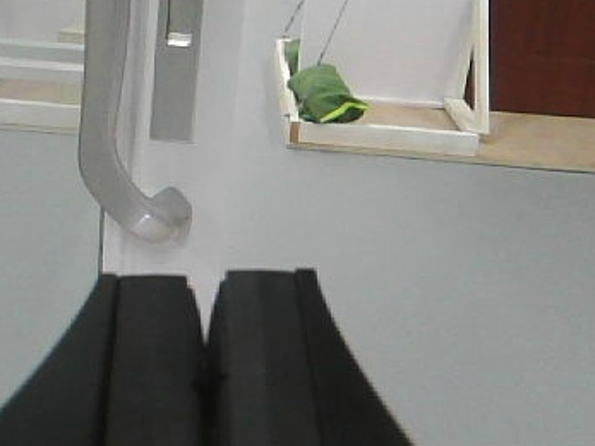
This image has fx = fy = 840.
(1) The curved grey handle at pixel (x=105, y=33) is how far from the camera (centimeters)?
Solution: Roughly 43 centimeters.
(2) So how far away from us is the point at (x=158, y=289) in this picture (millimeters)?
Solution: Its depth is about 110 millimeters.
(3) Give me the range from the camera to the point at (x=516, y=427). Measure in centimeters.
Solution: 159 centimeters.
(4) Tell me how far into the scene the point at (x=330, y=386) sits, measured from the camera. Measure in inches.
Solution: 4 inches from the camera.
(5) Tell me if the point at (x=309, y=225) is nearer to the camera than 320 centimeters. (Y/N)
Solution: Y.
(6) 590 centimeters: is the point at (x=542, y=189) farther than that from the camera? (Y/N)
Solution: N.
